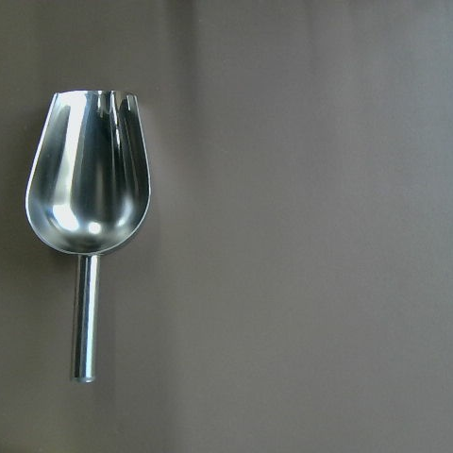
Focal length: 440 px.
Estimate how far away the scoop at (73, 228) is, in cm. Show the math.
True size ≈ 7.6 cm
Opposite edges: (27, 216), (124, 243)
Size in pixels = √((124 − 27)² + (243 − 216)²) = 101 px
Depth = focal length × true size / size in pixels = 440 × 7.6 / 101 = 33.1 cm
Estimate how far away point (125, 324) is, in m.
0.378
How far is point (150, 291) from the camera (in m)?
0.379
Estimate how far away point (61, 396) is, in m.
0.376
